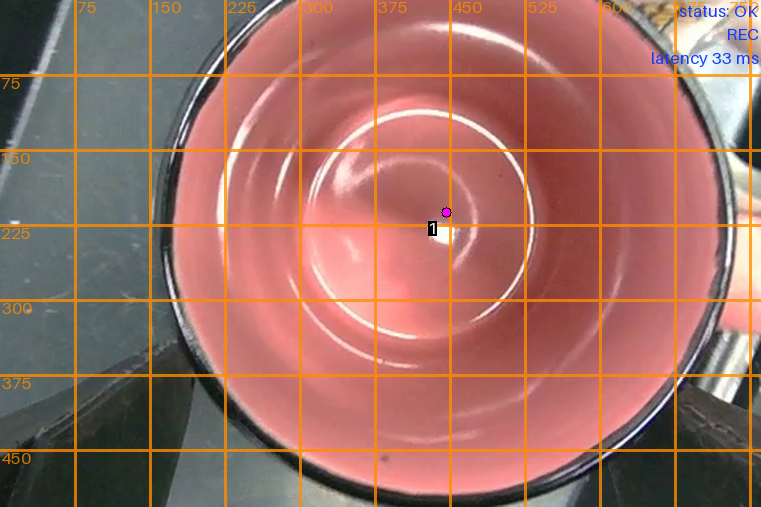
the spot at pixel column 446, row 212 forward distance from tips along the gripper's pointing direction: 16 millimetres
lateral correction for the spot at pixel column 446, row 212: right
